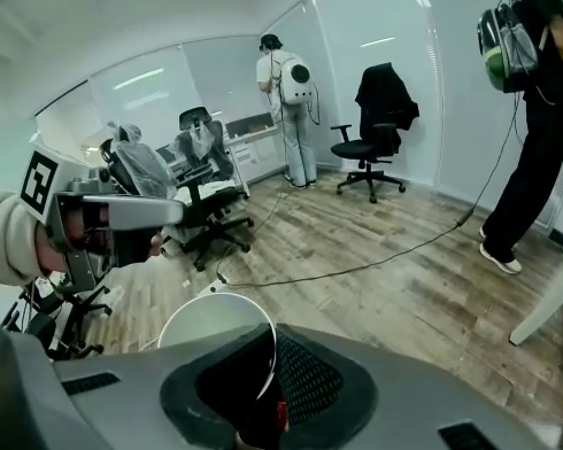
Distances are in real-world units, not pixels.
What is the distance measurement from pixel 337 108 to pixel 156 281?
269.3 cm

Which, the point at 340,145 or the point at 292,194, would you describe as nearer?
the point at 340,145

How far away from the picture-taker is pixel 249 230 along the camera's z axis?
156.4cm

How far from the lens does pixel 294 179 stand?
84.47 inches

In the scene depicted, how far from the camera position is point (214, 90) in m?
2.105

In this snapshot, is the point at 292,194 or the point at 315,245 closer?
the point at 315,245

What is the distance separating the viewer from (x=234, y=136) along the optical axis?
2450 millimetres

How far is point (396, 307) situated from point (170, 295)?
139.8 centimetres

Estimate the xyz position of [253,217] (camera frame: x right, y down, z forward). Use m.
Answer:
(-0.290, -0.079, 1.777)

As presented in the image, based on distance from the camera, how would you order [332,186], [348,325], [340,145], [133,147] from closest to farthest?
1. [348,325]
2. [133,147]
3. [340,145]
4. [332,186]

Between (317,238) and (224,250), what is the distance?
75.3cm

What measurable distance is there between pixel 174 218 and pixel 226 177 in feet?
6.523

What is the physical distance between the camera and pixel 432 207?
48.98 inches

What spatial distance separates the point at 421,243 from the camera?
0.952 meters

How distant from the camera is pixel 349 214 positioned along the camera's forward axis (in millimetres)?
1422

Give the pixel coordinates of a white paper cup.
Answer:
(203, 318)

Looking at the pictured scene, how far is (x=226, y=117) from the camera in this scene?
234.1 cm

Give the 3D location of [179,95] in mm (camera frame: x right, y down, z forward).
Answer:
(-1350, -1799, 1888)
